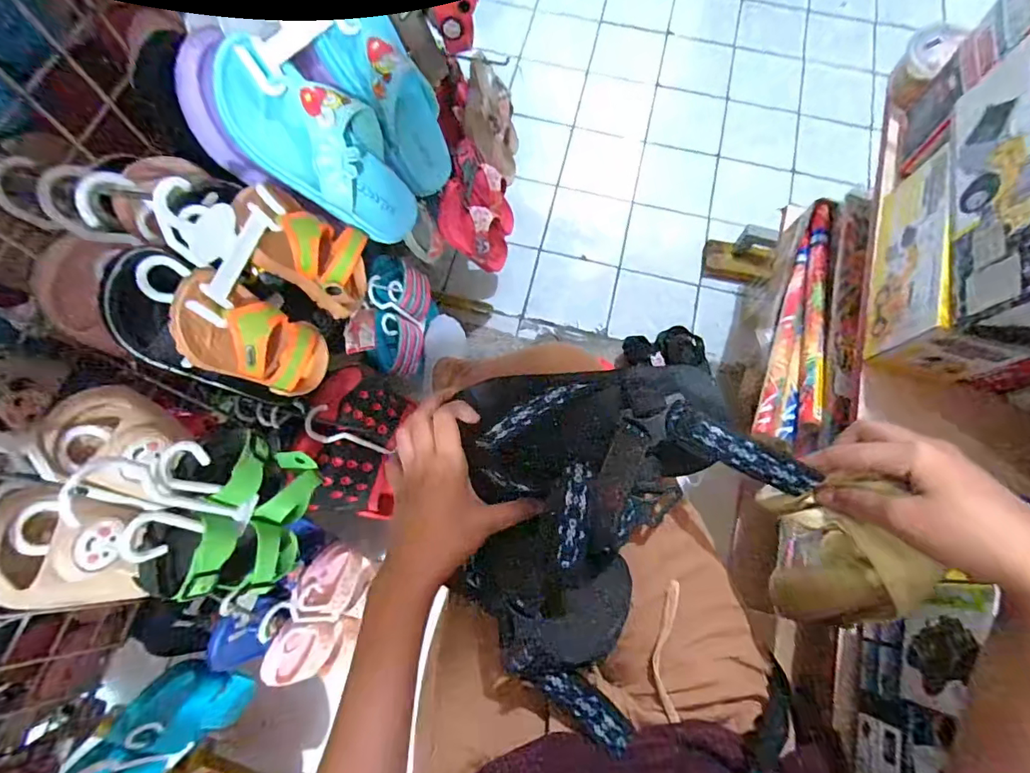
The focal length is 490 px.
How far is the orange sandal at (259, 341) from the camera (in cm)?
41.4
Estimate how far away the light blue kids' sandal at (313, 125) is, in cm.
41.3
